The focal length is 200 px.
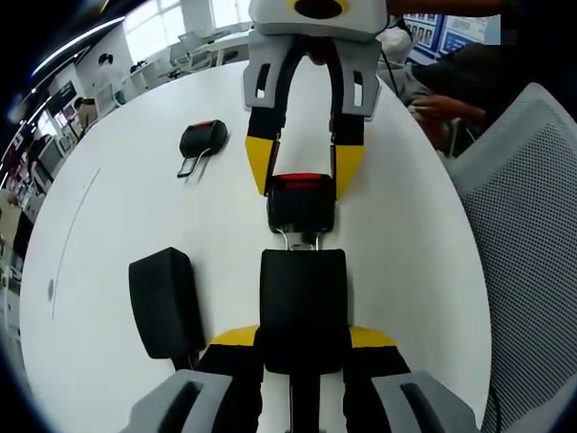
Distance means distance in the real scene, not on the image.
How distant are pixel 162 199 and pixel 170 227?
0.04 metres

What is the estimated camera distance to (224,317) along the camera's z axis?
0.422 ft

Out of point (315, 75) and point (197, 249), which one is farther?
point (315, 75)

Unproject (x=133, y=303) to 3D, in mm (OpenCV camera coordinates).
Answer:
(-117, 61, 107)

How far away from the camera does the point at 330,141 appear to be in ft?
0.71

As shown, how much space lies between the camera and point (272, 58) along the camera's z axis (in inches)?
4.59

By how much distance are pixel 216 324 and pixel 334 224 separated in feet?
0.40

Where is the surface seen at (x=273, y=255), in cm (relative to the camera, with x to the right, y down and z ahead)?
(-0.9, 2.3, 11.6)

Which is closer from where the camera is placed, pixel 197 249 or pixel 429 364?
pixel 429 364

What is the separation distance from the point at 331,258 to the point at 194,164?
18.1cm

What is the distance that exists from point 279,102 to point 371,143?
130 mm

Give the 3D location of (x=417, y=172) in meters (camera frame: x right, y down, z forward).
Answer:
(0.142, -0.051, 0.188)

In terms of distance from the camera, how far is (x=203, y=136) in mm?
207

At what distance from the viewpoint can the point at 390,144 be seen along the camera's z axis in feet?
0.70

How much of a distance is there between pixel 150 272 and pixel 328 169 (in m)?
0.18

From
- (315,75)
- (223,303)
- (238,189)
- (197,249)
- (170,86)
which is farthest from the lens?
(170,86)

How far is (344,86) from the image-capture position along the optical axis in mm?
119

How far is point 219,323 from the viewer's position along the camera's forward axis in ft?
0.41

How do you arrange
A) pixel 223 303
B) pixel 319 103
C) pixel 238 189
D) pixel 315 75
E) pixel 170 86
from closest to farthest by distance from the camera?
1. pixel 223 303
2. pixel 238 189
3. pixel 319 103
4. pixel 315 75
5. pixel 170 86

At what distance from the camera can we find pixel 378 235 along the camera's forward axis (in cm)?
15.3

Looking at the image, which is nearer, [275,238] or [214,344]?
[214,344]

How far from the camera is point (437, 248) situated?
14.2cm

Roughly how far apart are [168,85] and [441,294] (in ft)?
2.55
